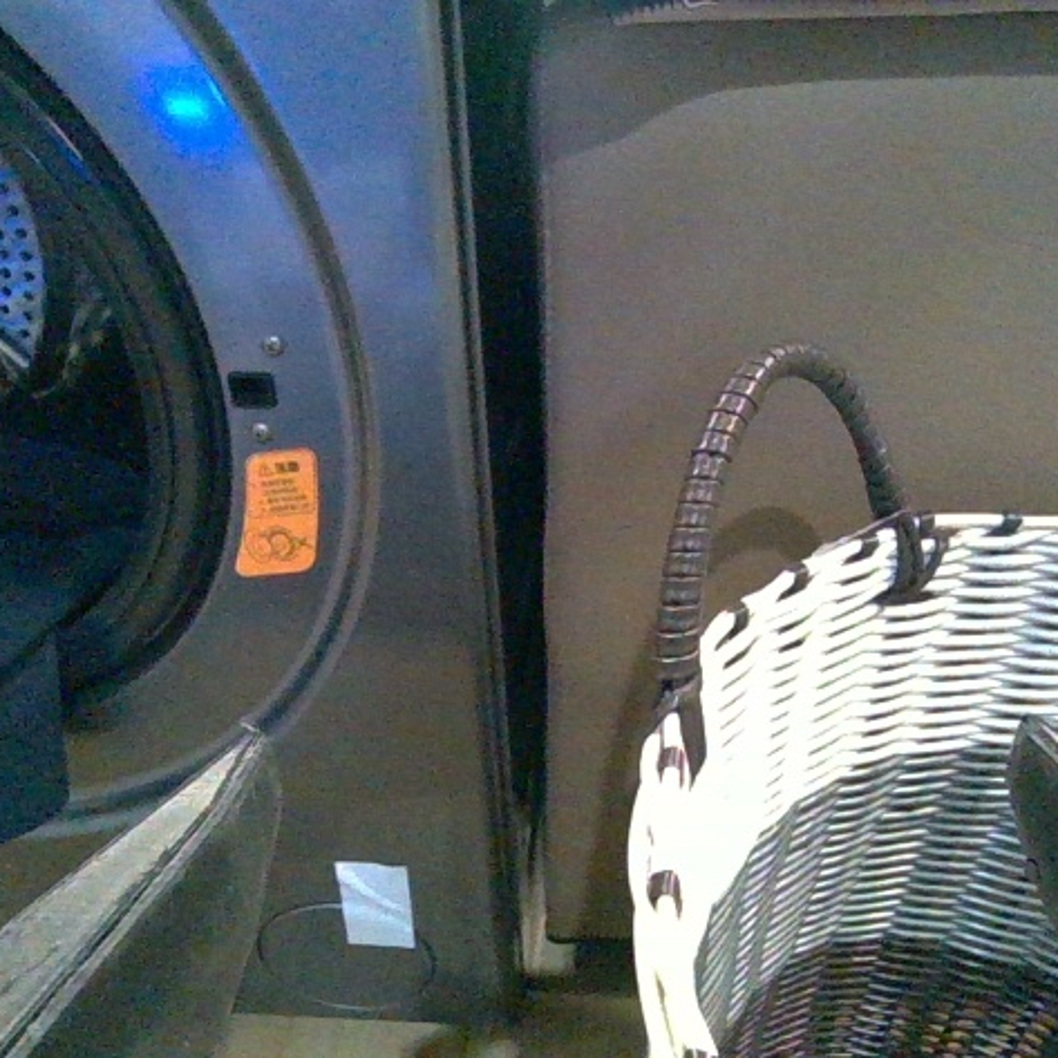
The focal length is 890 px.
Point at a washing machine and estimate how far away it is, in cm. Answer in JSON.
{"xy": [157, 235], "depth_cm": 32.8}
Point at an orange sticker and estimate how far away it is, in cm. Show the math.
Pixel: (282, 493)
Edge pixels: (248, 511), (319, 515)
Size in pixels = √((319 − 248)² + (515 − 511)²) = 71 px
Physical size ≈ 3.2 cm
Depth = focal length × physical size / size in pixels = 890 × 3.2 / 71 = 40.1 cm
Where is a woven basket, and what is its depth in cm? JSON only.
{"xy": [844, 918], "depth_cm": 41.8}
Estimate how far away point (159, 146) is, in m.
0.31
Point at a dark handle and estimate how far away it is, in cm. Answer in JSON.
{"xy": [783, 363], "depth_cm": 25.7}
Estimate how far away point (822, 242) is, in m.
0.32
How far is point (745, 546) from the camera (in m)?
0.39
